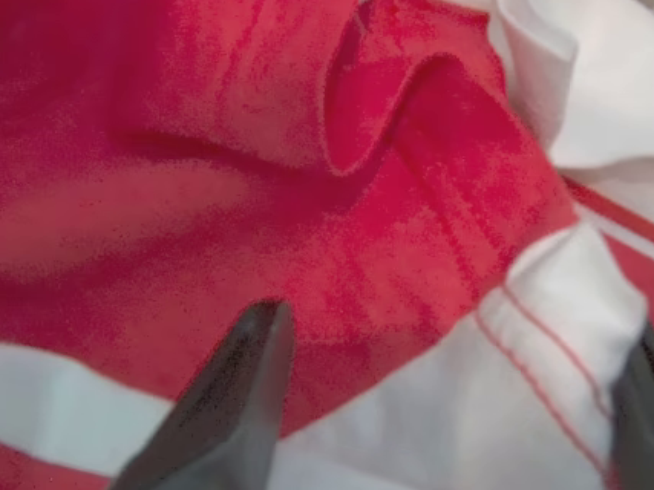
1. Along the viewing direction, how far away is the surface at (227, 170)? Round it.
Roughly 5 inches.
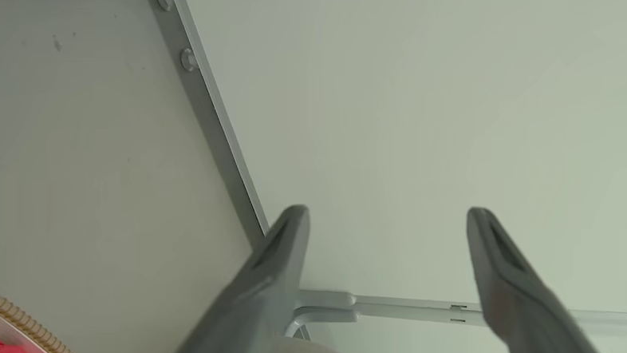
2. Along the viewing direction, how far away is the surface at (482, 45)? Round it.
Roughly 20 inches.
